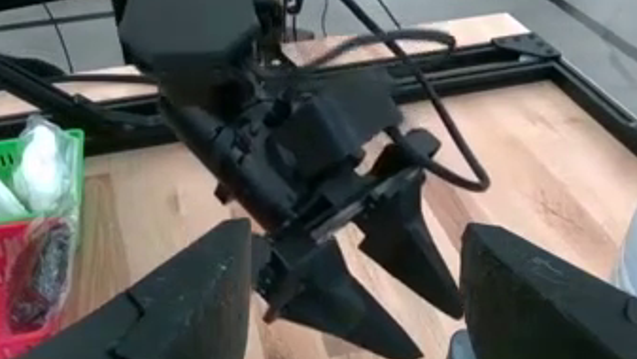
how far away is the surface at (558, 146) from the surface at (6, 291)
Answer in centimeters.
about 52.2 cm

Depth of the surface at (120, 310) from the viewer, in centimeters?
about 7.1 cm

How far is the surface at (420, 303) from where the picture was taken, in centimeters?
about 48.0 cm

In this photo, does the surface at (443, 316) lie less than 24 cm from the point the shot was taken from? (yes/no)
no

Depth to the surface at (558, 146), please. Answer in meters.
about 0.633 m

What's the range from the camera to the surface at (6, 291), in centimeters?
about 44.5 cm

